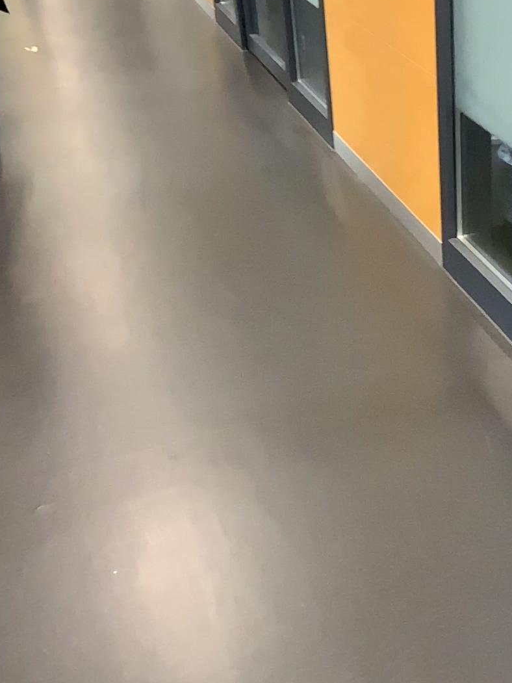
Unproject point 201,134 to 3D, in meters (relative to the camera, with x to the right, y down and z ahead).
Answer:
(-0.22, -0.84, 4.17)

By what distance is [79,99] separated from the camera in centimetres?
466

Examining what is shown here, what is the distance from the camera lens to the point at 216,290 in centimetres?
305

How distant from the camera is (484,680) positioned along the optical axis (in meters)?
1.76

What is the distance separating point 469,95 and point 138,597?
1426mm

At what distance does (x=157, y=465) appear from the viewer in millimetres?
2375

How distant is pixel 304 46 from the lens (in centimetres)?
397

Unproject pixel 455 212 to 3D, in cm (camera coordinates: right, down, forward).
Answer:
(57, -37, 292)

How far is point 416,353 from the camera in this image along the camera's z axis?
8.66ft

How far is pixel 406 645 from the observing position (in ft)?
6.07

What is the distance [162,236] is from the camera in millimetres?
3397

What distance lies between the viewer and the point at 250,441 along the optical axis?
2.42m

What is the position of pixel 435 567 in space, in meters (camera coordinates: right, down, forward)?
(0.34, 0.43, 2.00)

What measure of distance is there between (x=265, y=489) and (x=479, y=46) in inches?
46.1
